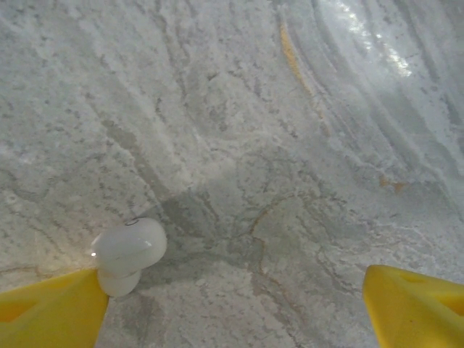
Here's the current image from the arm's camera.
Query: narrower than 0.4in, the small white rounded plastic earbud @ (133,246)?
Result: no
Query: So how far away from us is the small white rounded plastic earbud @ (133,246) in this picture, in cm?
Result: ~8.6cm
